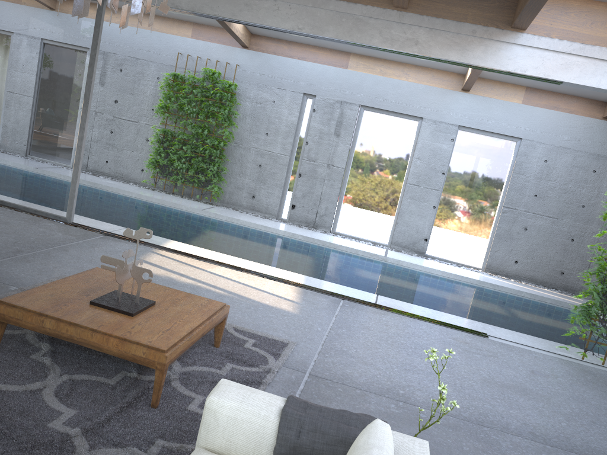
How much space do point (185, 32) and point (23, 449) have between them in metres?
9.39

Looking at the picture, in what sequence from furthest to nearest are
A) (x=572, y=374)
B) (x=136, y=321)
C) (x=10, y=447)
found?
(x=572, y=374), (x=136, y=321), (x=10, y=447)

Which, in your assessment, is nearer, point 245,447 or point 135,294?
point 245,447

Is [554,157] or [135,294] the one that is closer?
[135,294]

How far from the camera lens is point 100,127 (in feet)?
35.5

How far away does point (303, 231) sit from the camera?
31.8ft

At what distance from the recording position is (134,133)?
1068 centimetres

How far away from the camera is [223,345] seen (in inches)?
156

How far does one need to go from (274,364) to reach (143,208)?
226 inches

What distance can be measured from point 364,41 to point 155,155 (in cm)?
605

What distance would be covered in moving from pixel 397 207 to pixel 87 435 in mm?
7965

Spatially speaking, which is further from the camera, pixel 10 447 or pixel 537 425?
pixel 537 425

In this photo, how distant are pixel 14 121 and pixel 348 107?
5582mm

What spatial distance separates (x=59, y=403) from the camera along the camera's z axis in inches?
109

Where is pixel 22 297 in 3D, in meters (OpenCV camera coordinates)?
(-1.68, 0.42, 3.15)

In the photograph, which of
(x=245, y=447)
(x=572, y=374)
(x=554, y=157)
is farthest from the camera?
(x=554, y=157)

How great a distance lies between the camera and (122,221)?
24.9 feet

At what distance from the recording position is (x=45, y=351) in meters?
3.25

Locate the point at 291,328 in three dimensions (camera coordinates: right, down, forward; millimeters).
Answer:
(-102, 892, 4641)

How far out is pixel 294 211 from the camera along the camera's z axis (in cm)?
1023

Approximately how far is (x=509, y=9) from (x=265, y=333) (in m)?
3.92

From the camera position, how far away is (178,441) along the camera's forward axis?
267 cm

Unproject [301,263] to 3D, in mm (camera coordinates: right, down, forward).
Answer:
(-29, 509, 7456)
